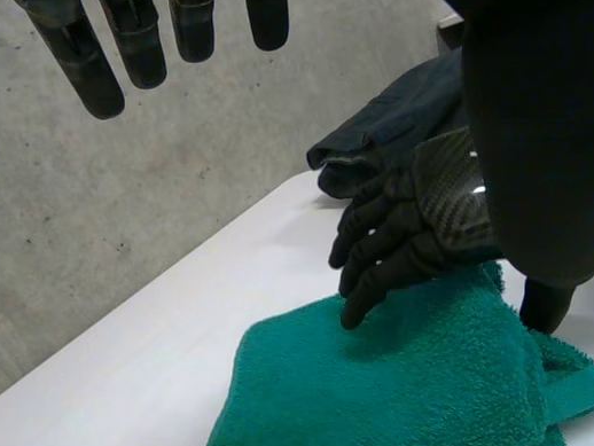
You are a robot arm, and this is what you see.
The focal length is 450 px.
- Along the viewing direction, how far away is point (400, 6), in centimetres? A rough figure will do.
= 143
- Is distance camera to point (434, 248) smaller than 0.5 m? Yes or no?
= Yes.
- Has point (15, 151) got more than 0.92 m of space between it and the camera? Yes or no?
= No.
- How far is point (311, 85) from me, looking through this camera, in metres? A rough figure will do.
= 1.08
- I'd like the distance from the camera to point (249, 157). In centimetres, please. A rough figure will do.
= 92
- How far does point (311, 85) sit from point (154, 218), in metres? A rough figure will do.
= 0.54
